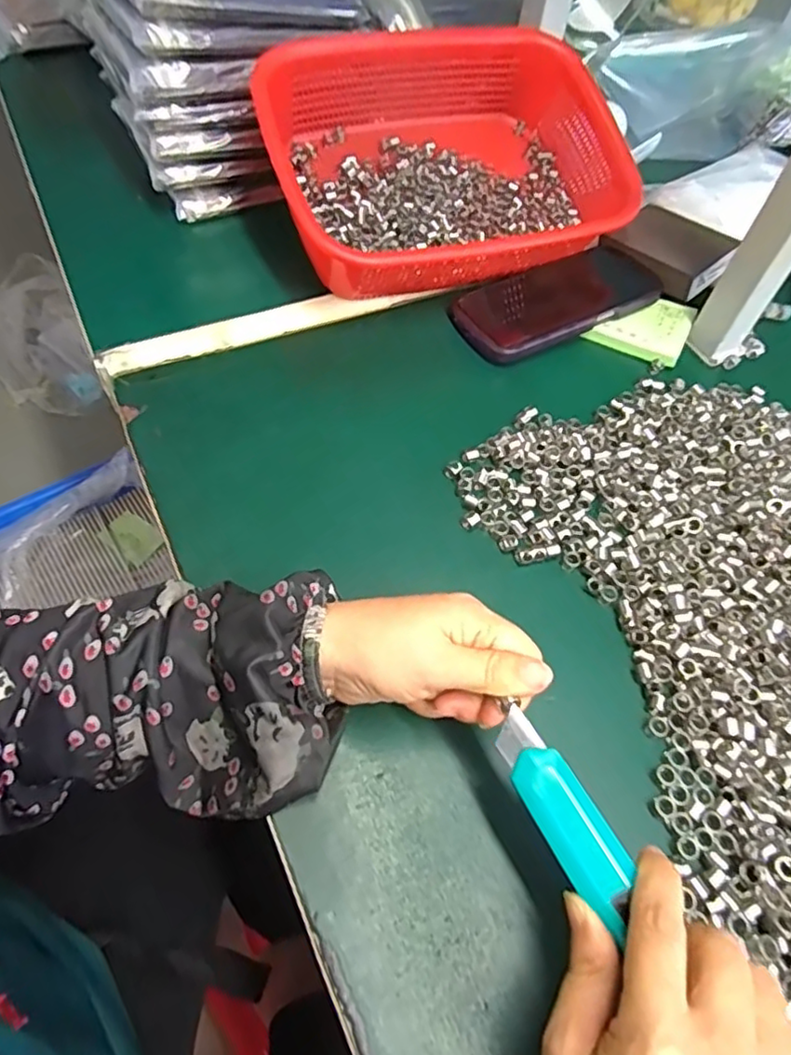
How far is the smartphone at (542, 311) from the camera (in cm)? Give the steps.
Edge pixels: (463, 339), (648, 269)
Actual size across the line of sight ≈ 15.9 cm
Size in the image = √((648 - 463)² + (339 - 269)²) = 198 px
Focal length ≈ 630 px
Depth = focal length · actual size / size in the image = 630 · 15.9 / 198 = 50.6 cm
